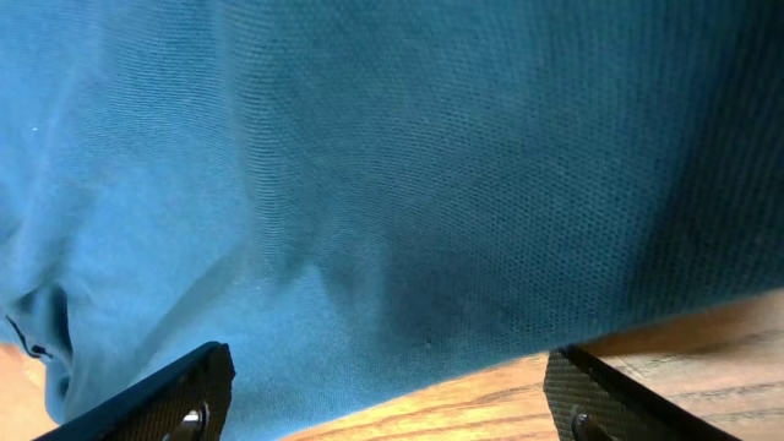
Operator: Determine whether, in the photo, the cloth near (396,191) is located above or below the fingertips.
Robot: above
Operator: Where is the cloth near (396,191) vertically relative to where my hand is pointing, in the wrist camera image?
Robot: up 0.036 metres
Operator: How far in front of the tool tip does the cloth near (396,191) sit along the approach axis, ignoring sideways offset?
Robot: 0.021 metres
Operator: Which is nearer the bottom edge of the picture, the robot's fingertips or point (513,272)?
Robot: the robot's fingertips
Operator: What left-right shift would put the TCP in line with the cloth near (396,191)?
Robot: right 0.002 metres
